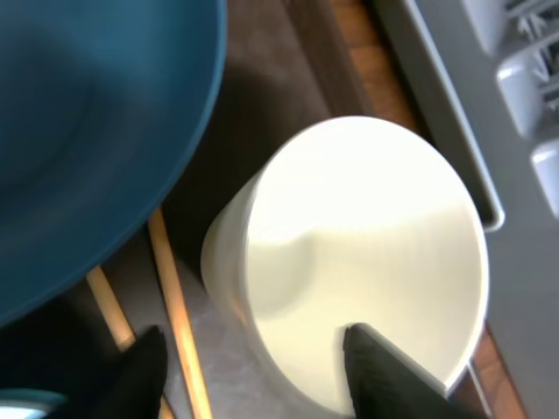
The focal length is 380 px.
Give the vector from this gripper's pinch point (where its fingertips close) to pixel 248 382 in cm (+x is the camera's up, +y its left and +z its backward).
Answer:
(-4.2, 0.6, -7.0)

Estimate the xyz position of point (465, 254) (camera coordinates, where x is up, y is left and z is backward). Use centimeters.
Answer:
(-1.3, -5.2, -11.1)

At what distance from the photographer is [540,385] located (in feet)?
0.712

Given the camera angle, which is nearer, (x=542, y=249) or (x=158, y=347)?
(x=158, y=347)

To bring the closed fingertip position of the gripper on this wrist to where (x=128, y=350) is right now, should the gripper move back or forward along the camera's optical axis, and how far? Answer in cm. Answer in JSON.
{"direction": "back", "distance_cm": 2.0}

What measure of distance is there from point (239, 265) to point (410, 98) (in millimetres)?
178

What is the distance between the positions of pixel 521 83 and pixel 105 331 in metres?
0.200

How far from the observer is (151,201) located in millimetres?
100

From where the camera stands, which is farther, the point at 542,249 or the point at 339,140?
the point at 542,249

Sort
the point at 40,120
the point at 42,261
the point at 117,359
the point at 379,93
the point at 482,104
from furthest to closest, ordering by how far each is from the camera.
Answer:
the point at 379,93 → the point at 482,104 → the point at 40,120 → the point at 42,261 → the point at 117,359

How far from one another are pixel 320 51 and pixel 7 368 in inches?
7.71

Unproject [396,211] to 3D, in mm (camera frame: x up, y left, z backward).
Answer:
(-1, -38, -126)

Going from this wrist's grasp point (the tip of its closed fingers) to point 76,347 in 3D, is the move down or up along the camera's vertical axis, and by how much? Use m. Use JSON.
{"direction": "down", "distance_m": 0.018}

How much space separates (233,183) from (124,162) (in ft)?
0.187

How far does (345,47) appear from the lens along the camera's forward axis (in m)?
0.204

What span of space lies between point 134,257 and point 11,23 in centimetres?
10.4

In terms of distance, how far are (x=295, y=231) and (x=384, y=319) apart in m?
0.054

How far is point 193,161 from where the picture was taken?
16.5 cm

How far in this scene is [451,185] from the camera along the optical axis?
10.9cm

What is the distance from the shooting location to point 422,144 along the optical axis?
0.105 m

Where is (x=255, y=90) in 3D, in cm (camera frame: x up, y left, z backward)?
(5.8, 1.2, -18.3)

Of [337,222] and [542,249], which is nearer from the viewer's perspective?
[337,222]

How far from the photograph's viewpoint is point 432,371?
10.4 cm

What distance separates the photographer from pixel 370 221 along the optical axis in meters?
0.136

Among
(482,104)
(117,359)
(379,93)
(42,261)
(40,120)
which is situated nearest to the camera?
(117,359)

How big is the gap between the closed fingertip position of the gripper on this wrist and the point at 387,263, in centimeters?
5.9

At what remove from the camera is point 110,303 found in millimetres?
142
